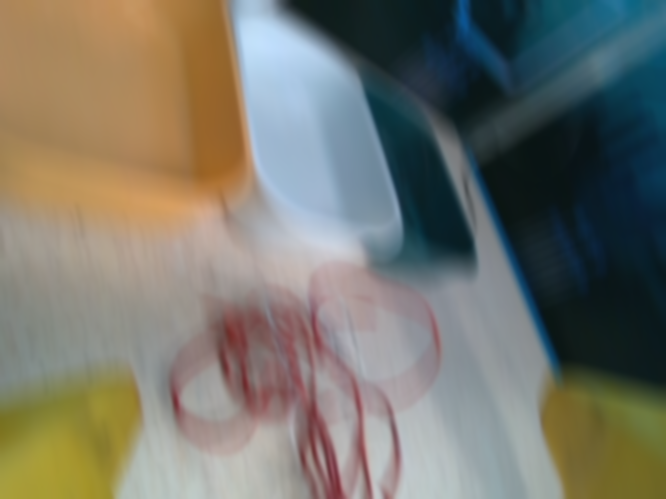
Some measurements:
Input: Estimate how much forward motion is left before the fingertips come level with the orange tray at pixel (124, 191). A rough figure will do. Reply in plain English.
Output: The orange tray at pixel (124, 191): 130 millimetres.
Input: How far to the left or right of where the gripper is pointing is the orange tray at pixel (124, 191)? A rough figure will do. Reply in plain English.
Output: 111 millimetres to the left to line up with the orange tray at pixel (124, 191).
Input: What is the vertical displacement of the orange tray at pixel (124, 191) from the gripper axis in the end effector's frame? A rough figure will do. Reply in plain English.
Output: Go 4 millimetres up.
